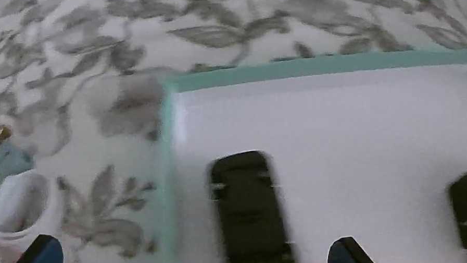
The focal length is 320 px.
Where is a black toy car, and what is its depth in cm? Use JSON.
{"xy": [257, 250], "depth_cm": 14.5}
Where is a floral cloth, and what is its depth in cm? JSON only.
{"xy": [61, 57], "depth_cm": 27.2}
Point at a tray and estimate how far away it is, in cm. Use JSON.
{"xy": [364, 139], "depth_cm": 18.0}
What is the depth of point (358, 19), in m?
0.224
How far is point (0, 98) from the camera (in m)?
0.270
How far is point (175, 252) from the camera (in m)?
0.176
